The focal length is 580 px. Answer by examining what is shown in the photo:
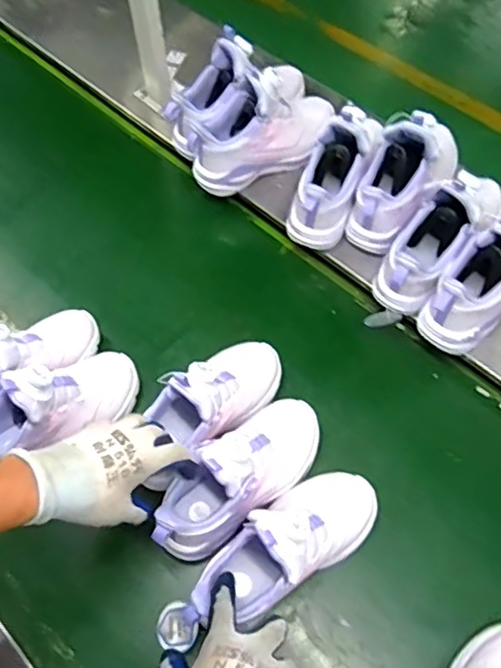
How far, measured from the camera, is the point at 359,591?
0.601 metres

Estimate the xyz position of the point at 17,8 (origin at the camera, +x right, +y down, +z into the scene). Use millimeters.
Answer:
(-411, -568, 1053)

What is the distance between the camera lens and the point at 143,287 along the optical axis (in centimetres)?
80.6

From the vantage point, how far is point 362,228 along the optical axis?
30.01 inches

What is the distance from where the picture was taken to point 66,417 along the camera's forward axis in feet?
2.056

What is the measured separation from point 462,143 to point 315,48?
61.5 cm

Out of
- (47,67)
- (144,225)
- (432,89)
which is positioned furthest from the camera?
(432,89)

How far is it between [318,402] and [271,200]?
33.1cm

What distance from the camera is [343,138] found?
74.0 cm

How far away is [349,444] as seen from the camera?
2.163ft

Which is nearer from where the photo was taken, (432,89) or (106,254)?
(106,254)

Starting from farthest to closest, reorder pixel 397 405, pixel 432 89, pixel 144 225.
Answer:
pixel 432 89
pixel 144 225
pixel 397 405

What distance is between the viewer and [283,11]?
215.7 centimetres

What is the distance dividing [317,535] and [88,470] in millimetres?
230

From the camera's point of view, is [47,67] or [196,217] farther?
[47,67]

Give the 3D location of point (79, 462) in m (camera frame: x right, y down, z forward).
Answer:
(-0.143, 0.108, 0.472)

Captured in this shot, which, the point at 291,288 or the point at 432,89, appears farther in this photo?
the point at 432,89

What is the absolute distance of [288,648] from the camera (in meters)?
0.568

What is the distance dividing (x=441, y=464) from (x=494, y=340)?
19.5cm

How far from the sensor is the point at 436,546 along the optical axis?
62.6 centimetres

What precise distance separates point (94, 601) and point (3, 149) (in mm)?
719

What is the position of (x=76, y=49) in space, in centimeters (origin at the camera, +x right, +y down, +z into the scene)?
(-29.9, -48.4, 102.8)

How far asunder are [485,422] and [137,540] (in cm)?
42.2
